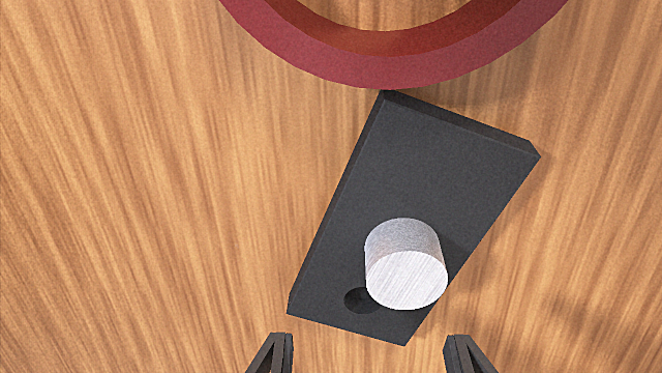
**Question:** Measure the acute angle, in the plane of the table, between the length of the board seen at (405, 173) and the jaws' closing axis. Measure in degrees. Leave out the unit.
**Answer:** 70

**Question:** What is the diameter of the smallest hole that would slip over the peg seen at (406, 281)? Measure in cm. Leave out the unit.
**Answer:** 2.5

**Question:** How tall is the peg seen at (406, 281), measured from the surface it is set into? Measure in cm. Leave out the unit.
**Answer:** 1.6

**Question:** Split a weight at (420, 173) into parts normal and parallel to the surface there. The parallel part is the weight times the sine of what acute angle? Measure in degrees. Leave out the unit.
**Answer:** 0

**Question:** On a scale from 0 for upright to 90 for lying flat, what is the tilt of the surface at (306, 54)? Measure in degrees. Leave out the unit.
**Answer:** 90

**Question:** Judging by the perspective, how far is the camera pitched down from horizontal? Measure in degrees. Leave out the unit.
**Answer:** 57

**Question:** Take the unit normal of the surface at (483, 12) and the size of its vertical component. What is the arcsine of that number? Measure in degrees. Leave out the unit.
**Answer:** 0

